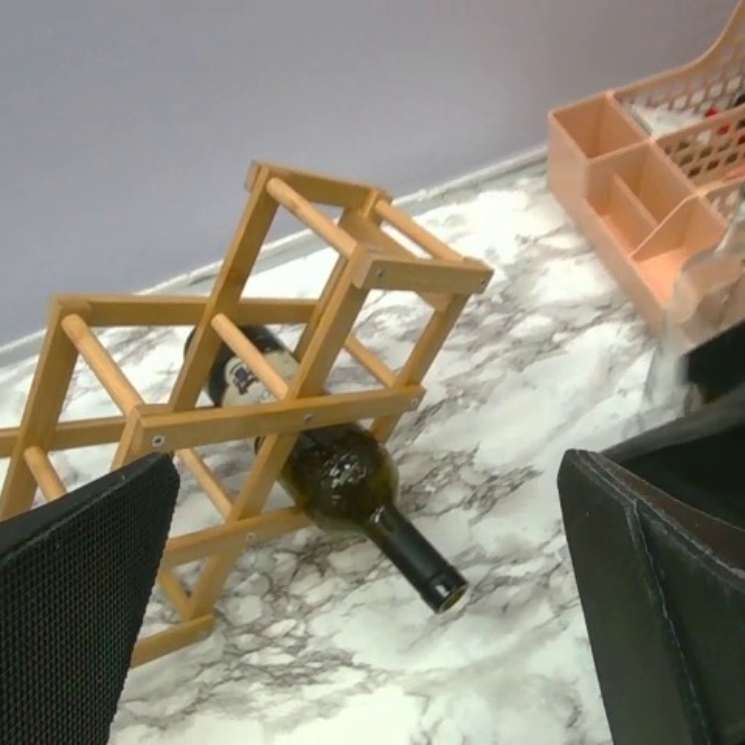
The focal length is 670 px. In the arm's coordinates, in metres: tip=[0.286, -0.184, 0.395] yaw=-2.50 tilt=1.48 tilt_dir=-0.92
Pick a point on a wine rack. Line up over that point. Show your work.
Wine rack: pixel (413, 264)
Spot straight below the gripper: (462, 722)
Gap right in the picture ~ -0.003 m
Gap up in the picture ~ 0.213 m
Picture right, in the arm's axes = (cos(yaw), sin(yaw)) = (cos(-2.50), sin(-2.50)) = (-0.801, -0.598)
Picture up, in the arm's axes = (-sin(yaw), cos(yaw)) = (0.598, -0.801)
Move = gap right * picture right + gap up * picture up = -0.003 * (-0.801, -0.598) + 0.213 * (0.598, -0.801) = (0.130, -0.169) m
Goal = tip + move = (0.286, -0.184) + (0.130, -0.169) = (0.416, -0.353) m
Length of the move = sqrt(0.130**2 + (-0.169)**2) = 0.213 m
Lined up already (within 0.02 m)? 0.213 >= 0.02, so no
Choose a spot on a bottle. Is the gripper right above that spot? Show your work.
Bottle: pixel (340, 472)
Spot straight below the gripper: (462, 722)
Gap right in the picture ~ -0.068 m
Gap up in the picture ~ 0.139 m
Picture right, in the arm's axes = (cos(yaw), sin(yaw)) = (cos(-2.50), sin(-2.50)) = (-0.801, -0.598)
Picture up, in the arm's axes = (-sin(yaw), cos(yaw)) = (0.598, -0.801)
Move = gap right * picture right + gap up * picture up = -0.068 * (-0.801, -0.598) + 0.139 * (0.598, -0.801) = (0.138, -0.071) m
Goal = tip + move = (0.286, -0.184) + (0.138, -0.071) = (0.424, -0.255) m
Length of the move = sqrt(0.138**2 + (-0.071)**2) = 0.155 m
Lined up (within 0.02 m)? 0.155 >= 0.02, so no
